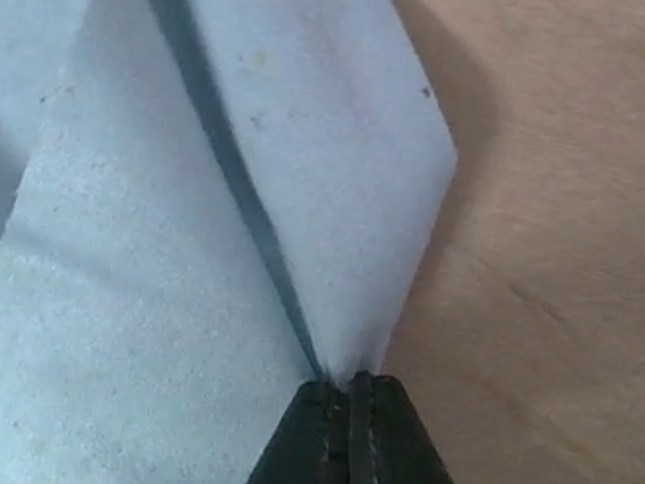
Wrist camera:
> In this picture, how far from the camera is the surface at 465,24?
8.8 centimetres
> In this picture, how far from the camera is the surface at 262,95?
9.3 centimetres
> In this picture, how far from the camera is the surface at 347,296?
9.6 centimetres
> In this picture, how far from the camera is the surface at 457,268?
9.4 centimetres
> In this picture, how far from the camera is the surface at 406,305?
9.7 centimetres
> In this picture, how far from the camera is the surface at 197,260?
9.8 centimetres
